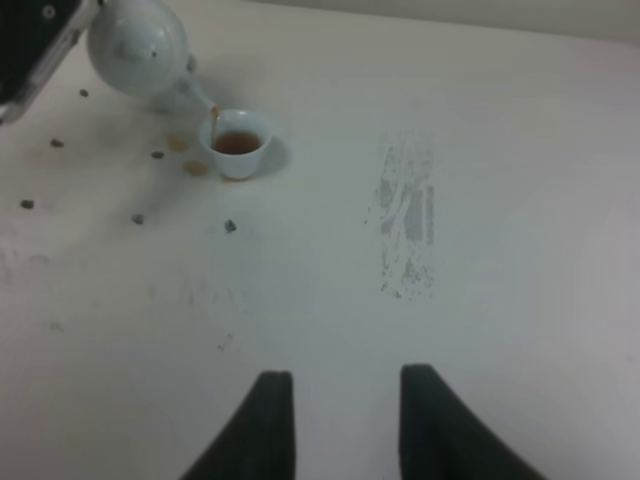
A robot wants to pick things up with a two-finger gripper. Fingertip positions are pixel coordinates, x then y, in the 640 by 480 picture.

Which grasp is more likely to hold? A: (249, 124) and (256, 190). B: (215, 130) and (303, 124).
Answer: A

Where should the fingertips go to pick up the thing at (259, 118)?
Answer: [[191, 159], [284, 150]]

